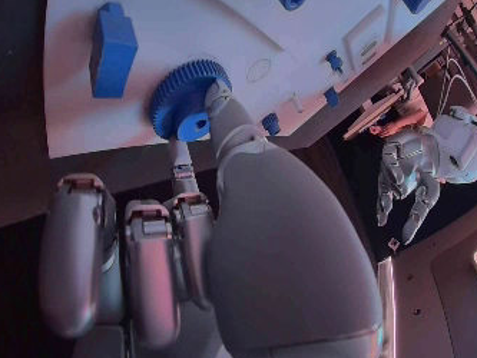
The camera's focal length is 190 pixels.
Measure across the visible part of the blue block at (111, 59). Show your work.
True size ~ 3.0 cm
Endpoints: (107, 97), (119, 5)
Apparent size = sqrt((119 - 107)**2 + (97 - 5)**2) = 93 px
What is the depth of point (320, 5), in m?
0.095
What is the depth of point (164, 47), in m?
0.087
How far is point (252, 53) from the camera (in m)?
0.125
